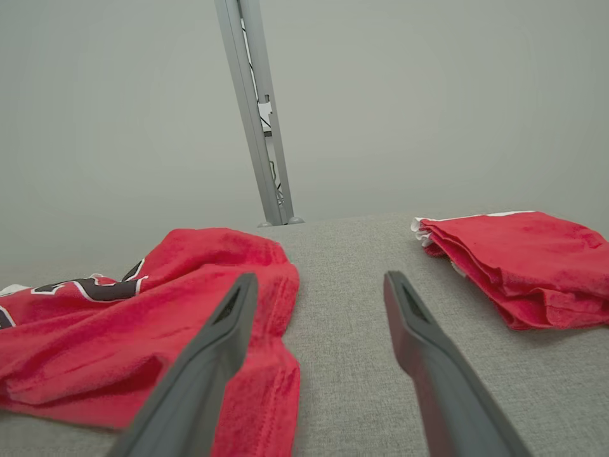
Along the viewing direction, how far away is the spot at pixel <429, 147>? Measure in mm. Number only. 652
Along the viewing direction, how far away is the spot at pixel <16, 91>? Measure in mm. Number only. 607
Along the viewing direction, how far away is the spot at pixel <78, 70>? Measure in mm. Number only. 597
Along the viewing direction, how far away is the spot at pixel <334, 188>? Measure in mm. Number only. 696
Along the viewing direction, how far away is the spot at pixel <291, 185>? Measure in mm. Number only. 696
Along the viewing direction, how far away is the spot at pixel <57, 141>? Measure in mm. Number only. 647
